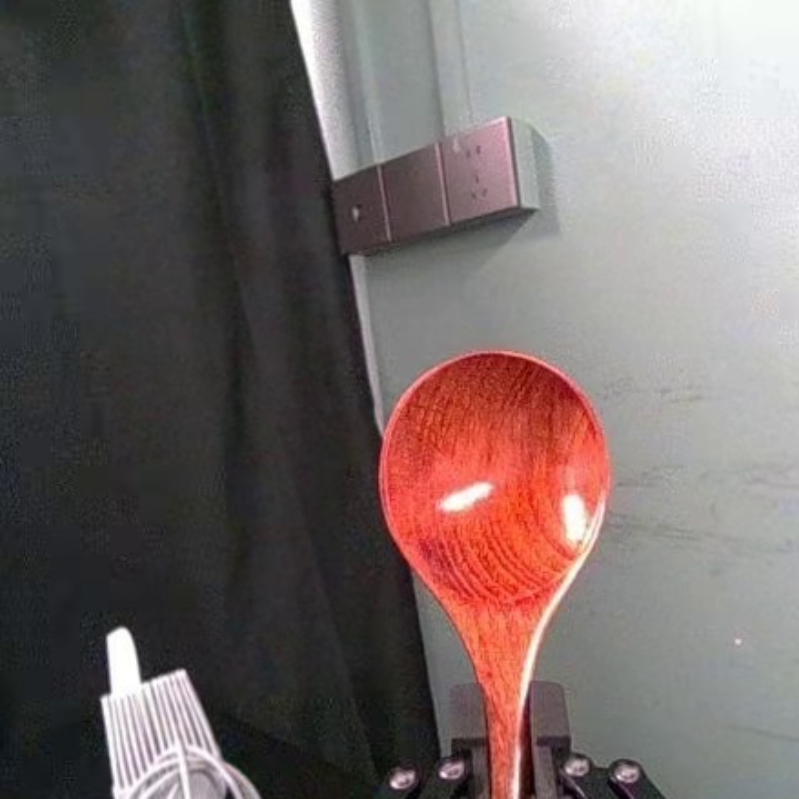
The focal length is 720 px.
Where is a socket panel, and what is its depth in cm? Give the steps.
Location: (432, 188)
Endpoints: (426, 146), (447, 231)
Size in the image = √((447 - 426)² + (231 - 146)²) = 88 px
Real size ≈ 8.9 cm
Depth = focal length × real size / size in the image = 720 × 8.9 / 88 = 72.8 cm
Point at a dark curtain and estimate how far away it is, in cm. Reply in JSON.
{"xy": [97, 364], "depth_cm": 76.5}
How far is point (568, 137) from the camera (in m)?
0.690
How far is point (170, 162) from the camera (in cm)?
78.4
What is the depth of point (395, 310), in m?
0.875
